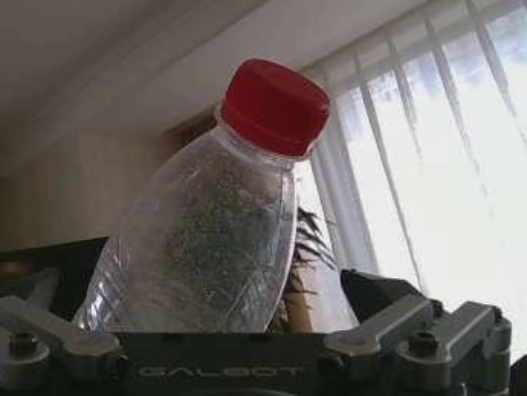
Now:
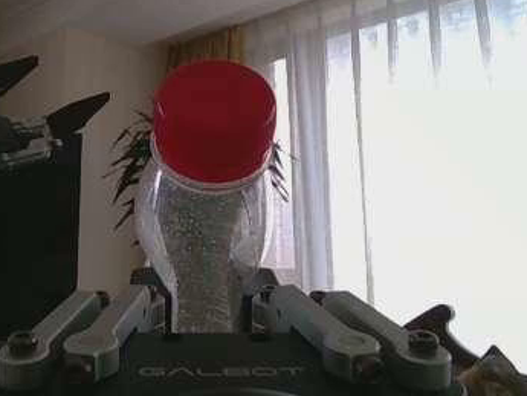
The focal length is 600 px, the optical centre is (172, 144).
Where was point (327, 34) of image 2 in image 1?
[336, 93]
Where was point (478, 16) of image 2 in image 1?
[485, 49]
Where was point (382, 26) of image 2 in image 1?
[390, 76]
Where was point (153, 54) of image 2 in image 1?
[163, 143]
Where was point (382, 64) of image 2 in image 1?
[399, 114]
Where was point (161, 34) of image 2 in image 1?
[171, 122]
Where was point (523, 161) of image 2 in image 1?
out of view
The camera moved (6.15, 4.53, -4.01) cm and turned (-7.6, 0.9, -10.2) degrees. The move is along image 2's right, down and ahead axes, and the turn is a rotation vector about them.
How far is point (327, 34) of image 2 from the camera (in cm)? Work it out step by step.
Match in image 1: (336, 93)
Lens distortion: small
With the camera's turn undone = (336, 93) rotated by (7.6, -0.9, 10.2) degrees = (342, 42)
Disparity in x = 342 - 327 = 15 px
Pixels from centre = 342 - 172 = 170 px
Depth = (focal length · move right - pixels from centre · move ahead) / disparity = (600 · 6.15 - 170 · (-4.01)) / 15 = (3690 - (-681.7)) / 15 = 4371.7 / 15 = 291.4 cm
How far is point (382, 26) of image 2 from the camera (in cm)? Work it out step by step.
Match in image 1: (390, 76)
Lens distortion: small
With the camera's turn undone = (390, 76) rotated by (7.6, -0.9, 10.2) degrees = (399, 35)
Disparity in x = 399 - 382 = 17 px
Pixels from centre = 399 - 172 = 227 px
Depth = (focal length · move right - pixels from centre · move ahead) / disparity = (600 · 6.15 - 227 · (-4.01)) / 17 = (3690 - (-910.27)) / 17 = 4600.27 / 17 = 270.6 cm
